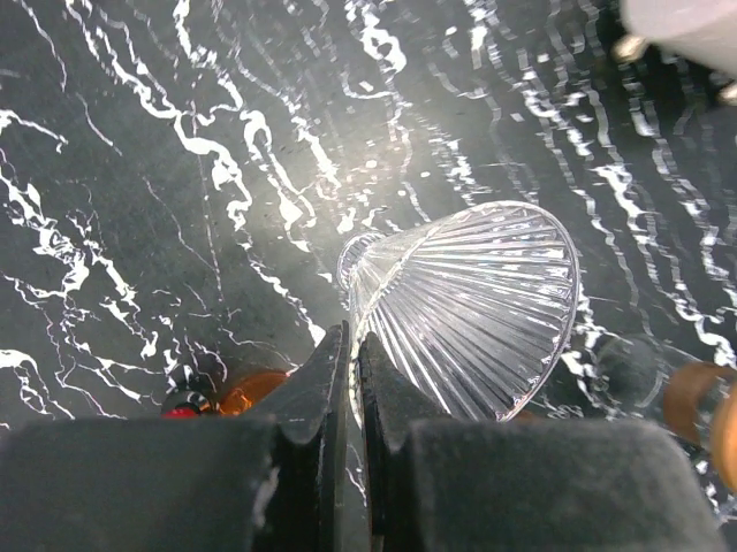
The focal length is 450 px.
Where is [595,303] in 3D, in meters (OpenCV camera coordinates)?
(0.231, 0.023, 0.439)

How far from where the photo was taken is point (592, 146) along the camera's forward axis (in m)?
0.424

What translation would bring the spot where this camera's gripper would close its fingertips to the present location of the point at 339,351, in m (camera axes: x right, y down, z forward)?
(-0.004, 0.000, -0.033)

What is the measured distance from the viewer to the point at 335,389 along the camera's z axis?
0.092 meters

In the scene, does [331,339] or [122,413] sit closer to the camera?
[331,339]

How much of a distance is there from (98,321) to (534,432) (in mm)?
389

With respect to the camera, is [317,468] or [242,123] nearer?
[317,468]

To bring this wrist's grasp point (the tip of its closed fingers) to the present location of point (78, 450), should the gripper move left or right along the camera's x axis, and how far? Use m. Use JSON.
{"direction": "left", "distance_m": 0.018}

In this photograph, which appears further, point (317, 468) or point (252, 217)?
point (252, 217)

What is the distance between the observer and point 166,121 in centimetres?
35.1

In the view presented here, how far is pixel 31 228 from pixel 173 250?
0.104 metres

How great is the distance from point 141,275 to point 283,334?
0.403 ft

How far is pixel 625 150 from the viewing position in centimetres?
43.1

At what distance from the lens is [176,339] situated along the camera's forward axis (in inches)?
14.42

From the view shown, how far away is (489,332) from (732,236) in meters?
0.434

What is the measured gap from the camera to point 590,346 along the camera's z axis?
1.448 ft

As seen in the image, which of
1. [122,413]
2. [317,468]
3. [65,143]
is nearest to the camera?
[317,468]

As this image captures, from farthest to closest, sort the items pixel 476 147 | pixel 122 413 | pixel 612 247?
pixel 612 247 > pixel 476 147 > pixel 122 413

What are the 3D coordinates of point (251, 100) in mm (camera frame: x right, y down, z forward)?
(-87, -144, 362)

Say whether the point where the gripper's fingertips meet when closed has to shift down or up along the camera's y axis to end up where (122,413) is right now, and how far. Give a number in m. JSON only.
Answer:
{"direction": "down", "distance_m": 0.090}

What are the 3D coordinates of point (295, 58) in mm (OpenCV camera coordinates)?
(-53, -180, 366)

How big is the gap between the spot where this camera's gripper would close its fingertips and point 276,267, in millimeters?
239

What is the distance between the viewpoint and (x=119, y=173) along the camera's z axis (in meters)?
0.348

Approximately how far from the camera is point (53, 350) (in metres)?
0.349

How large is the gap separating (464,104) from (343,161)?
0.121 metres

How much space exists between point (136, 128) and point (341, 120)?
16.1 centimetres

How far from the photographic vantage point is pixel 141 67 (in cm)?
34.4
